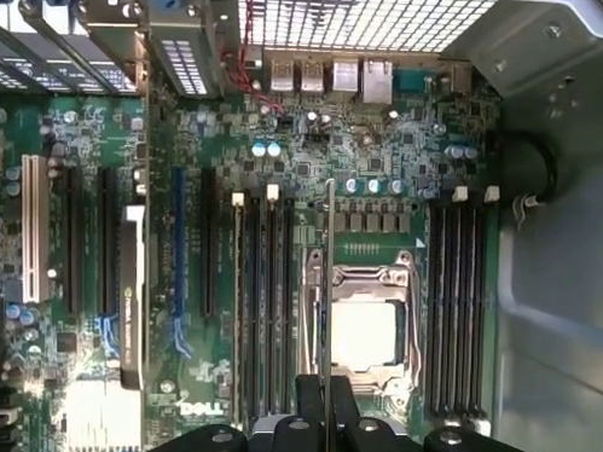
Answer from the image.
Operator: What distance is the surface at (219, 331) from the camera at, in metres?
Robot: about 0.294 metres
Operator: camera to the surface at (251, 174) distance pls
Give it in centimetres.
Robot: about 29.6 centimetres
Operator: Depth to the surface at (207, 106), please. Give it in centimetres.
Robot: about 29.4 centimetres
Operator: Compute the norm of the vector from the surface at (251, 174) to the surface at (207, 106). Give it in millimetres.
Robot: about 50 millimetres
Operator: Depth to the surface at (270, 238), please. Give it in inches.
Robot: about 11.5 inches
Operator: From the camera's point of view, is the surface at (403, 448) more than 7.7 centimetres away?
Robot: yep
